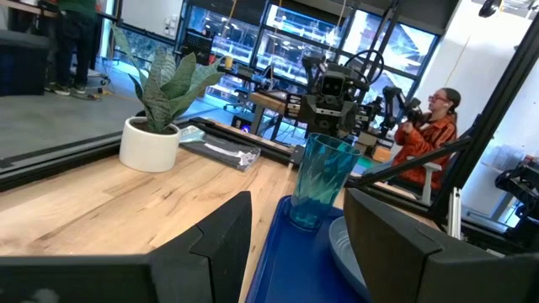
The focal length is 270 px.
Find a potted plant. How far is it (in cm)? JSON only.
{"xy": [167, 91], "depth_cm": 46.7}
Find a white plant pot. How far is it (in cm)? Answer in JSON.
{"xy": [148, 150], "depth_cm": 48.1}
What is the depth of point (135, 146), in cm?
47.7
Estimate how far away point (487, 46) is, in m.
3.843
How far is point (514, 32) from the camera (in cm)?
372.0
